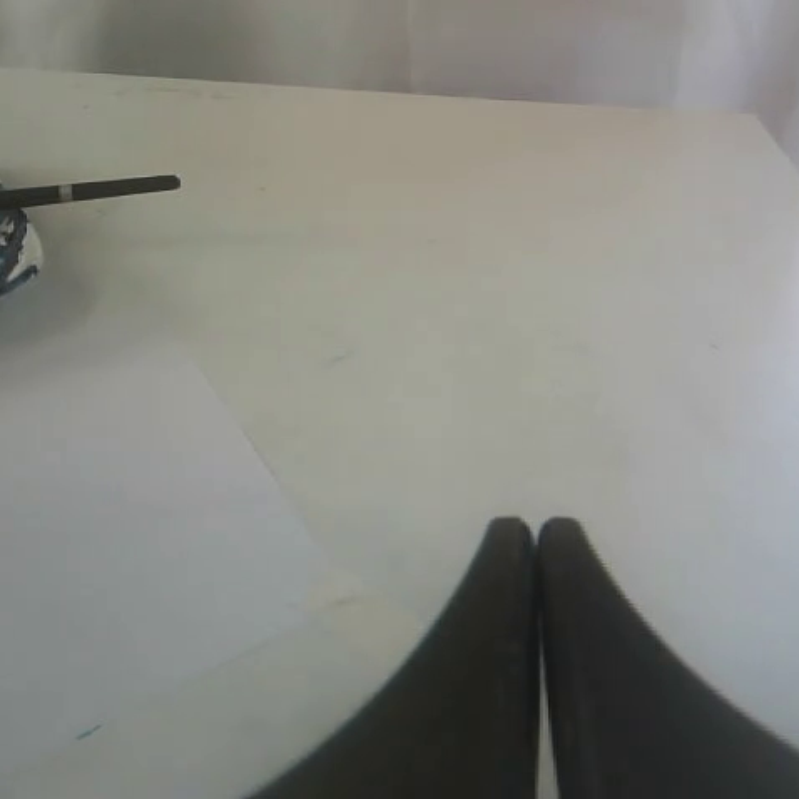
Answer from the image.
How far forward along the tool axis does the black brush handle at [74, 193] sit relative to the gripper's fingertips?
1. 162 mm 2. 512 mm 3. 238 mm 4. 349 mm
4.
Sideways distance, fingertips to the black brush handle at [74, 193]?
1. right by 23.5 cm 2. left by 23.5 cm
2.
